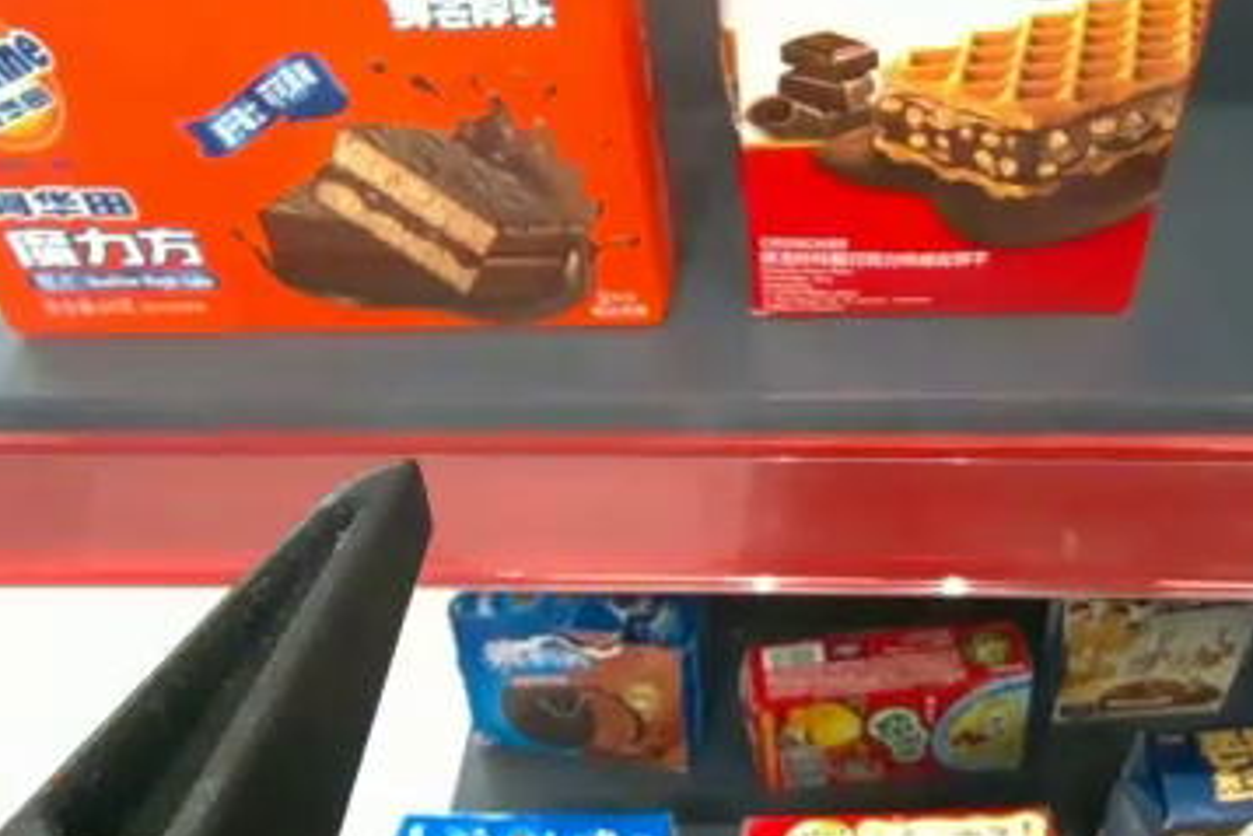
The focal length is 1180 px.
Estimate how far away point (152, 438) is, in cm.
28.3
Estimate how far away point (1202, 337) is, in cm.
28.4
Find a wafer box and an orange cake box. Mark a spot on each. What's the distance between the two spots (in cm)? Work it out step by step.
Wafer box: at (957, 68), depth ≈ 23.7 cm
Orange cake box: at (232, 131), depth ≈ 25.2 cm
Difference across the image ≈ 15.3 cm
Depth difference = 25.2 - 23.7 = 1.5 cm
Distance = √(difference across the image² + depth difference²) = √(15.3² + 1.5²) = 15.4 cm
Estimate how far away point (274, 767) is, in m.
0.092
